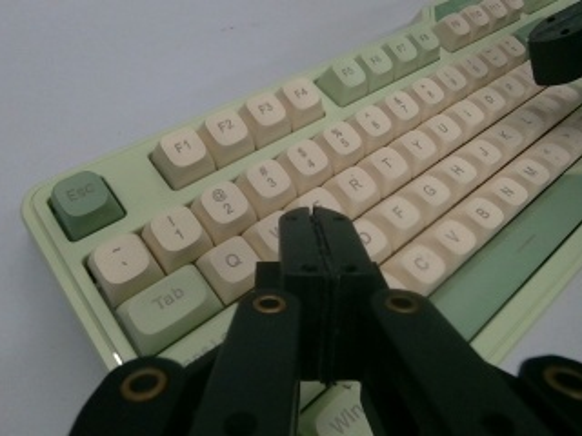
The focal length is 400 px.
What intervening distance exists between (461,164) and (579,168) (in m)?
0.059

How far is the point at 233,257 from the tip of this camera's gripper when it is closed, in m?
0.027

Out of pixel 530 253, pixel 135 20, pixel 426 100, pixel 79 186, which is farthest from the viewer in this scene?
pixel 135 20

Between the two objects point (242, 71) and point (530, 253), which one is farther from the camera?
point (242, 71)

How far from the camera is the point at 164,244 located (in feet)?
0.399

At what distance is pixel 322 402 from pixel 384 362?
5.4 centimetres

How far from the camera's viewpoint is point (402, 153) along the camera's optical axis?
6.59 inches

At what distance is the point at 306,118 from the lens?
167 mm

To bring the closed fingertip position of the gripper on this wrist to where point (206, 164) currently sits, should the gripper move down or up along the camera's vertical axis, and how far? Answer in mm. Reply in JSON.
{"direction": "up", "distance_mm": 26}

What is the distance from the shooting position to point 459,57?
0.710 feet

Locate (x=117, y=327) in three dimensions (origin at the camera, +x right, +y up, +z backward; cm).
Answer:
(-5.1, -3.2, -11.3)

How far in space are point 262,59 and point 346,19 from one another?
82 mm

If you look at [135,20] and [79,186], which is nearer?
[79,186]

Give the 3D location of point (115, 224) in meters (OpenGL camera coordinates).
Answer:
(-0.059, -0.002, -0.129)

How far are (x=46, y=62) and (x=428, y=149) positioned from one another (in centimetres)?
20.7

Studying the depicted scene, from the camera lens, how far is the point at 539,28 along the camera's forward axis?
16.8cm

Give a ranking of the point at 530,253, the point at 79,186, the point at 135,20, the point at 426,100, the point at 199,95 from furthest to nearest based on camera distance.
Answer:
the point at 135,20 > the point at 199,95 > the point at 426,100 > the point at 530,253 > the point at 79,186

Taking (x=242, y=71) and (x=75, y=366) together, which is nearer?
(x=75, y=366)

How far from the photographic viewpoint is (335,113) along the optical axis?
0.177 metres

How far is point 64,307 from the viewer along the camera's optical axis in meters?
0.139

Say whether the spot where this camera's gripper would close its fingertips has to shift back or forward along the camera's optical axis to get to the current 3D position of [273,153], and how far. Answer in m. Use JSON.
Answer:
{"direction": "forward", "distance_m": 0.044}

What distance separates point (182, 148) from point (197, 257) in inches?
1.61

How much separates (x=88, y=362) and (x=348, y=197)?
0.109 metres

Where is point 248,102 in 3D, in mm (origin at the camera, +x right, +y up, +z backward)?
(-17, 46, -156)

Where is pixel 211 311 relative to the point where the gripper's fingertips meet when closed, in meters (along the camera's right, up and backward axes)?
(-0.028, -0.022, -0.006)

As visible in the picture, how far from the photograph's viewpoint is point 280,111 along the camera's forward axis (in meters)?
0.159

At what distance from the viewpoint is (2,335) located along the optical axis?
0.130 metres
